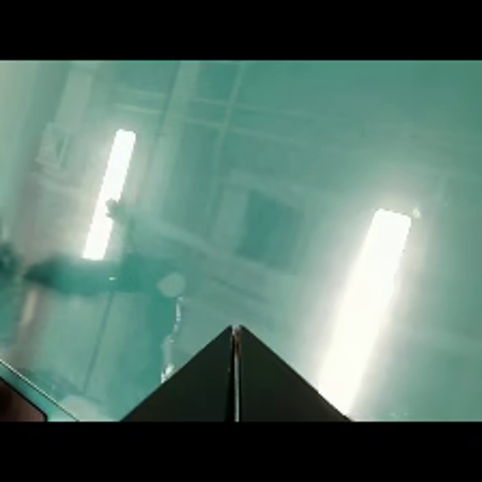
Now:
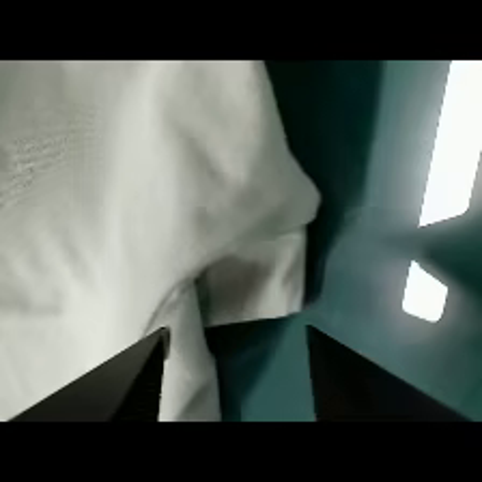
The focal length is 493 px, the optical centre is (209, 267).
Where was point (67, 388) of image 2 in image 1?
on the gripper
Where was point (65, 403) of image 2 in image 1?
on the gripper
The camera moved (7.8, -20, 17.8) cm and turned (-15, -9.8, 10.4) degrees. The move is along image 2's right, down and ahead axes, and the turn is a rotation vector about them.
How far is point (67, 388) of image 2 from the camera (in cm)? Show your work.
In image 1: it moves with the camera, so can't triangulate
Depth ≈ 12.1 cm
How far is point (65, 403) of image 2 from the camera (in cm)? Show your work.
In image 1: it moves with the camera, so can't triangulate
Depth ≈ 11.2 cm
